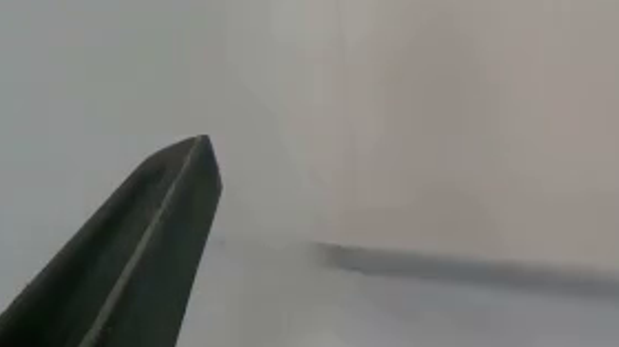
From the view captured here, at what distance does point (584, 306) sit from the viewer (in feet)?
3.141

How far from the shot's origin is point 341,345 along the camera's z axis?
95.4cm

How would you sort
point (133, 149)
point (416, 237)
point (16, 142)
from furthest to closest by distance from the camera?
1. point (416, 237)
2. point (133, 149)
3. point (16, 142)

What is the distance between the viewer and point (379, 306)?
0.998 metres

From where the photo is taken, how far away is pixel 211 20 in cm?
59.3

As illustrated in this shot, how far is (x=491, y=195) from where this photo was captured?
82.1cm

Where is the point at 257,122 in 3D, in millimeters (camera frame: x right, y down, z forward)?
(-47, -46, 689)

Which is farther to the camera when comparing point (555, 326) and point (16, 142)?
point (555, 326)

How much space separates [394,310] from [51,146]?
62.8cm

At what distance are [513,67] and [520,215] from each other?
0.669ft

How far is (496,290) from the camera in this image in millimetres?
990

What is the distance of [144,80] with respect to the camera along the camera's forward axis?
0.526 meters

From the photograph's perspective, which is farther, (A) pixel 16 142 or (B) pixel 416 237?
(B) pixel 416 237

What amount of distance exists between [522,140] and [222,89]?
13.10 inches

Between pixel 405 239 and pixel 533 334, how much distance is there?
0.748ft

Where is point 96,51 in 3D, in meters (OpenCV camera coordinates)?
(-0.131, -0.075, 0.478)

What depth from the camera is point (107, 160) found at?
50.4cm

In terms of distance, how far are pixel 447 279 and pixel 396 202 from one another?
208 millimetres

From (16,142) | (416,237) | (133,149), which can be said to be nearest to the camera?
(16,142)

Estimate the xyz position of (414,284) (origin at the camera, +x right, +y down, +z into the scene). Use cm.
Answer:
(14.9, 16.0, 101.9)

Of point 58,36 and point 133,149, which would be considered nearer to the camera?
point 58,36

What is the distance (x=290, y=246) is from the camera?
31.99 inches

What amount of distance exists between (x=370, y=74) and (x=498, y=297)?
41.1cm
